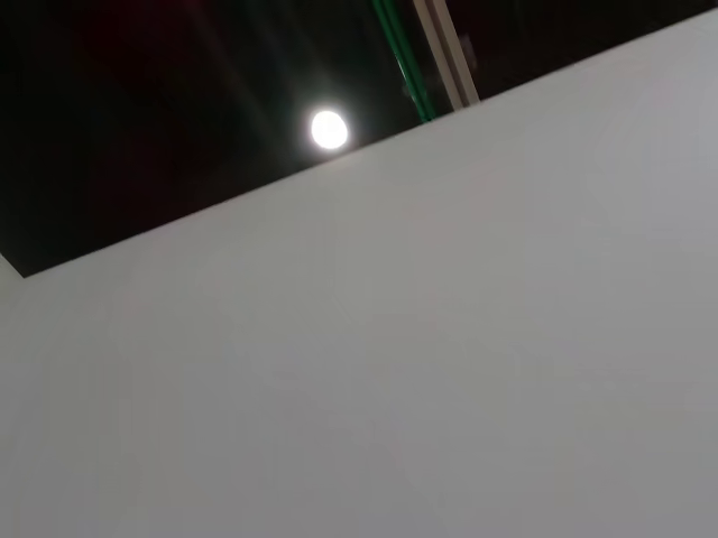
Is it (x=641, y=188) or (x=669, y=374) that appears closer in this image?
(x=669, y=374)

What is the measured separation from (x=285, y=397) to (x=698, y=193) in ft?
1.725

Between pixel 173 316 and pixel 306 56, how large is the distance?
8.334 feet

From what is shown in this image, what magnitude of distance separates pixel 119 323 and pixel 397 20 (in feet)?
6.899

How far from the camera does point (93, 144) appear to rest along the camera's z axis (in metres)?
3.643

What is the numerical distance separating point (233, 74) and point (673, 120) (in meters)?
2.806

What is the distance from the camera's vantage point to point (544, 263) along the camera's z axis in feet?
2.586

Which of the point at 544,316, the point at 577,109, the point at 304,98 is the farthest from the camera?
the point at 304,98

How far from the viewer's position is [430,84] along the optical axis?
295.1 cm

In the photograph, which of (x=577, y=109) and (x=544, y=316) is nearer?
(x=544, y=316)

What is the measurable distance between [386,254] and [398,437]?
325 millimetres

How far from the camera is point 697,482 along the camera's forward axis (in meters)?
0.523

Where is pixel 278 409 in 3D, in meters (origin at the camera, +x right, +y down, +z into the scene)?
(-0.100, 0.158, 0.773)

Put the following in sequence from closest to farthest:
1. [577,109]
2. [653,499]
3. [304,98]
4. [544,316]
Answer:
[653,499] → [544,316] → [577,109] → [304,98]

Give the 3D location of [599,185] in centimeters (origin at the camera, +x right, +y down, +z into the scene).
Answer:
(29.5, -10.8, 86.5)

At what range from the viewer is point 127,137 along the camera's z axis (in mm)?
3621

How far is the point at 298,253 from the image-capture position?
103.5 cm

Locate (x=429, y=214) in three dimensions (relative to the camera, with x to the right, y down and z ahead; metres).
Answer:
(0.090, -0.081, 0.973)

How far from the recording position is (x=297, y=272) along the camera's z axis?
3.263 ft

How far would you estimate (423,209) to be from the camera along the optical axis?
0.990m

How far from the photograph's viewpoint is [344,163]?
1.224 meters

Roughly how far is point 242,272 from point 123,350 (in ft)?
0.684

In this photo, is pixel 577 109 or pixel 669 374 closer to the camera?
pixel 669 374
